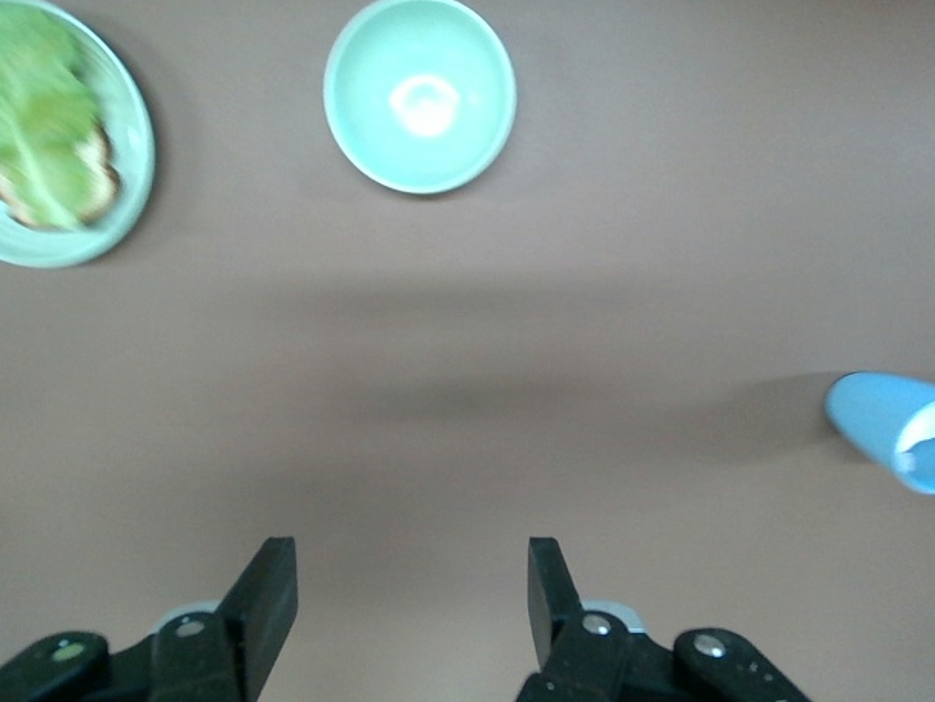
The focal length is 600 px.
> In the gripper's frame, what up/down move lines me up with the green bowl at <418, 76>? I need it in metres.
up 0.238 metres
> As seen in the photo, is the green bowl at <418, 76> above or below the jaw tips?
above
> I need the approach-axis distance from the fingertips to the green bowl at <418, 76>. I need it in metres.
about 0.313 metres
